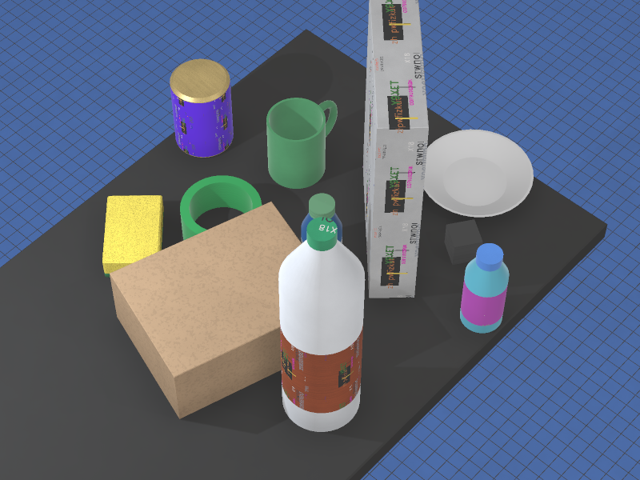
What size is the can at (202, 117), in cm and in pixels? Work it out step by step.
Real size ≈ 12.6 cm
Edges: (198, 59), (205, 157)
Size in pixels = √((205 − 198)² + (157 − 59)²) = 98 px
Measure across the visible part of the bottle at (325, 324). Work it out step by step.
Real size ≈ 8.5 cm
Edges: (280, 324), (362, 324)
Size in pixels = 362 − 280 = 82 px
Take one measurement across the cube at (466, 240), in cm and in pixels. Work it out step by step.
Real size ≈ 4.4 cm
Edges: (446, 245), (481, 238)
Size in pixels = √((481 − 446)² + (245 − 238)²) = 36 px
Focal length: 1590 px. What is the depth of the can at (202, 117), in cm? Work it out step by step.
Depth = focal length × real size / size in pixels = 1590 × 12.6 / 98 = 204.4 cm
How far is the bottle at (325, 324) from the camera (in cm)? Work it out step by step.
Depth = focal length × real size / size in pixels = 1590 × 8.5 / 82 = 164.8 cm
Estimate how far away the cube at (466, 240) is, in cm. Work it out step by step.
Depth = focal length × real size / size in pixels = 1590 × 4.4 / 36 = 194.3 cm
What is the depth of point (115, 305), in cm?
183.9
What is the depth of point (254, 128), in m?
2.043
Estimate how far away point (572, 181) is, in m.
3.207
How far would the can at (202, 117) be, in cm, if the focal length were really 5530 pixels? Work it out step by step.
Depth = focal length × real size / size in pixels = 5530 × 12.6 / 98 = 711.0 cm
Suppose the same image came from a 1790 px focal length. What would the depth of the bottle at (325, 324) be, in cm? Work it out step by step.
Depth = focal length × real size / size in pixels = 1790 × 8.5 / 82 = 185.5 cm
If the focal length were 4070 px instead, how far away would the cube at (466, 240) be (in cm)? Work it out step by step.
Depth = focal length × real size / size in pixels = 4070 × 4.4 / 36 = 497.4 cm
